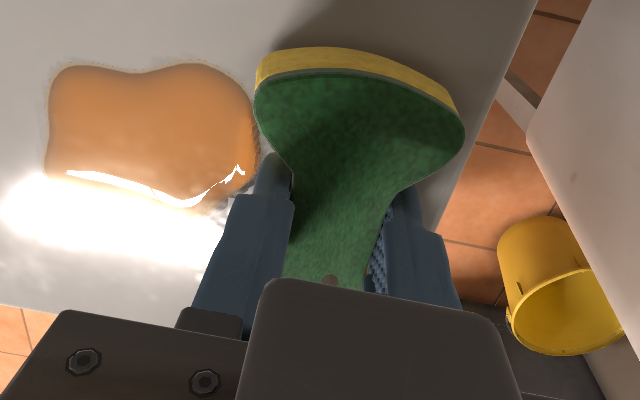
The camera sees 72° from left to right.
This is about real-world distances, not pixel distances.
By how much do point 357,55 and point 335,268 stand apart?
2.76 inches

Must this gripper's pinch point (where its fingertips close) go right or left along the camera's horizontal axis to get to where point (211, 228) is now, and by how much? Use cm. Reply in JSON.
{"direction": "left", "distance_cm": 5.1}

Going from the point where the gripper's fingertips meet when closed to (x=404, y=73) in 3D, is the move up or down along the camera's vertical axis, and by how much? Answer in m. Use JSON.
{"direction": "up", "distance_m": 0.037}

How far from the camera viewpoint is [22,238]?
7.68 inches

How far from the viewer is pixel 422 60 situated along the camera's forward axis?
0.142 metres

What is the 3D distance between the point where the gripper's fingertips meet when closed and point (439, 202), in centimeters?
4.4

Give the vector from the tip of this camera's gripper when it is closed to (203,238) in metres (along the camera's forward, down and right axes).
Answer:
(0.031, 0.017, -0.055)

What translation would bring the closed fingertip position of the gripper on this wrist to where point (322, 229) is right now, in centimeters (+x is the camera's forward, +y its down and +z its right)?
(-1.7, 1.0, -0.4)

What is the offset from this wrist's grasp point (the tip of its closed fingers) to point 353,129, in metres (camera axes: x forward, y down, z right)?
(-0.036, -0.019, 0.004)

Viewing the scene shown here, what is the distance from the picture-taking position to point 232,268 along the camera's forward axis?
98mm

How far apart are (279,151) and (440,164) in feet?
0.151

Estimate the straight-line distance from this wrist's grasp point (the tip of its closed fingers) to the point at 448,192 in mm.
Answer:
46

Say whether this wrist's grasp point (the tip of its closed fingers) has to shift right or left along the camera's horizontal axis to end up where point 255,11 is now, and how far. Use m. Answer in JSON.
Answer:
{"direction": "left", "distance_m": 0.025}

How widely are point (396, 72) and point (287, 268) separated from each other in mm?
73

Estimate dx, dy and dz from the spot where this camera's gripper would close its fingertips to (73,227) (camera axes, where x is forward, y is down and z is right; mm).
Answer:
(32, 13, -112)

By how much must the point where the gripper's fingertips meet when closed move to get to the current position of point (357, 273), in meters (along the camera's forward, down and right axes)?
(-0.008, 0.026, 0.008)

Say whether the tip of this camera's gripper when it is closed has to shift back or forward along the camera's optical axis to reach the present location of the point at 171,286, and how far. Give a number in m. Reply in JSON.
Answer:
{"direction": "forward", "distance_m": 0.048}

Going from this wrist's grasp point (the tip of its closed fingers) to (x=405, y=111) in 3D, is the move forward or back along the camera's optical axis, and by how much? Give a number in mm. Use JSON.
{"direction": "back", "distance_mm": 40}

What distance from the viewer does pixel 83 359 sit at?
0.064 m

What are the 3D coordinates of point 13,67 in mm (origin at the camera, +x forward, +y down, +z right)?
(152, -46, -106)
